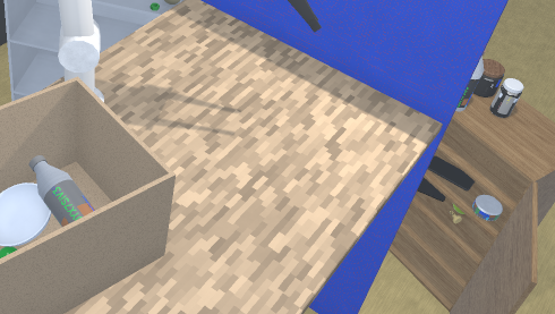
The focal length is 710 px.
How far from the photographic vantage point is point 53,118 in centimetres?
131.3

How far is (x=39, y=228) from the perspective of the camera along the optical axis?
1252 millimetres

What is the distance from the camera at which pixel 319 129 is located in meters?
1.664

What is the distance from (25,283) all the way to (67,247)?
0.268 ft

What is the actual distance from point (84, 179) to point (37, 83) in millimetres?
1328

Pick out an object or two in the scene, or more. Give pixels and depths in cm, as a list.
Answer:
- bowl (16, 215): 127.7 cm

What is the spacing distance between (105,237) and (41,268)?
119mm

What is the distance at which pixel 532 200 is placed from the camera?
6.671ft

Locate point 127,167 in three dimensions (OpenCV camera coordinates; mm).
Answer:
(-272, 19, 1279)

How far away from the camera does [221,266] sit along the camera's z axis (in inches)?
52.58

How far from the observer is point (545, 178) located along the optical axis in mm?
2138

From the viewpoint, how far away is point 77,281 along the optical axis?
3.824 feet

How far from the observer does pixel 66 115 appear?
1.332 metres

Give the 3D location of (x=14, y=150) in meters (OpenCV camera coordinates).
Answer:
(-0.490, -0.011, 1.289)
